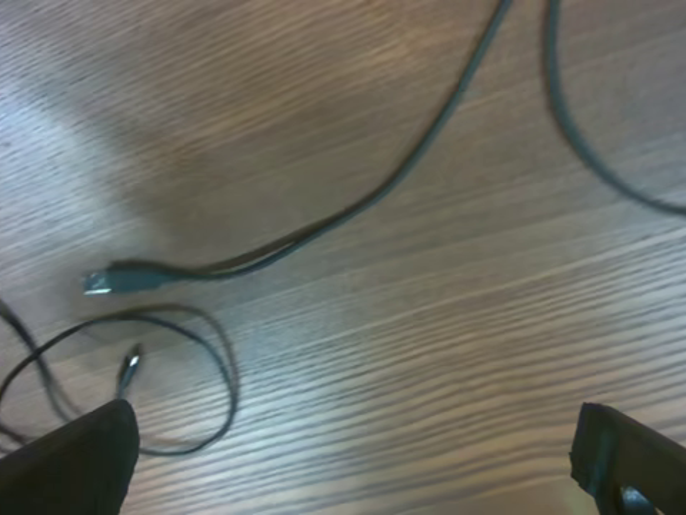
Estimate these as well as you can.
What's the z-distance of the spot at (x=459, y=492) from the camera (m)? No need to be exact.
0.30 m
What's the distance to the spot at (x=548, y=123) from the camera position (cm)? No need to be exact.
21 cm
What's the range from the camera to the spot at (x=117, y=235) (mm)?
254 mm
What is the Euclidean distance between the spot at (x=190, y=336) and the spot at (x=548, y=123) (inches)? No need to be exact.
9 in
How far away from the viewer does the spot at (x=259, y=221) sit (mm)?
243 mm
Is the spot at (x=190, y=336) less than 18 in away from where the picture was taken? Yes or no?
yes
